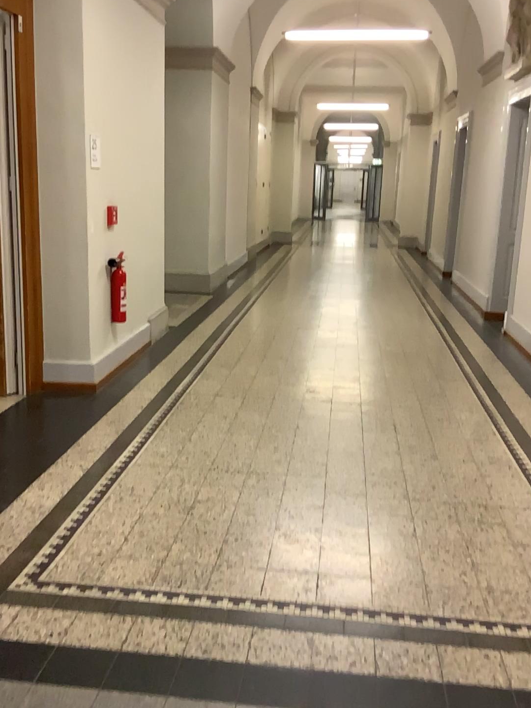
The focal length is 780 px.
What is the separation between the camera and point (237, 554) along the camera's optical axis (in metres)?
3.15

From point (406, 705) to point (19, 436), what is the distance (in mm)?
2847

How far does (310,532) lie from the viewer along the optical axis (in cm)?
337

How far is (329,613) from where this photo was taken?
9.01 ft

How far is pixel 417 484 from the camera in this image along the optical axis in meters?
3.94

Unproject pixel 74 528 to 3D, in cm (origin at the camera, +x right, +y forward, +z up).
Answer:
(-81, 332, -74)

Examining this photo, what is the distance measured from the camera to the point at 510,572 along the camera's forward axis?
3.09 metres

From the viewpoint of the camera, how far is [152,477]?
3.91 meters

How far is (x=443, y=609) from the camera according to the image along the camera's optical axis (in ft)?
9.19

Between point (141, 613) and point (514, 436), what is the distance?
279cm

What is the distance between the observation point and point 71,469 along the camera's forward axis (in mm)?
3963

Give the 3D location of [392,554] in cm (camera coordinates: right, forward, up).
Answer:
(51, 320, -81)

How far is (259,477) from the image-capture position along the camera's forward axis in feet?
13.0

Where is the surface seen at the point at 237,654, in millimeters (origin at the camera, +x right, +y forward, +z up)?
(-90, 2488, -947)
